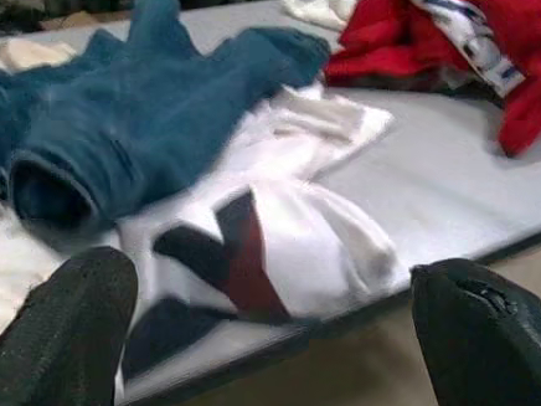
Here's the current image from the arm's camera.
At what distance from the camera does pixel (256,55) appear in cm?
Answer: 41.2
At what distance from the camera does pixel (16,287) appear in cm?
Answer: 19.3
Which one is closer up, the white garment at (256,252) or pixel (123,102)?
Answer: white garment at (256,252)
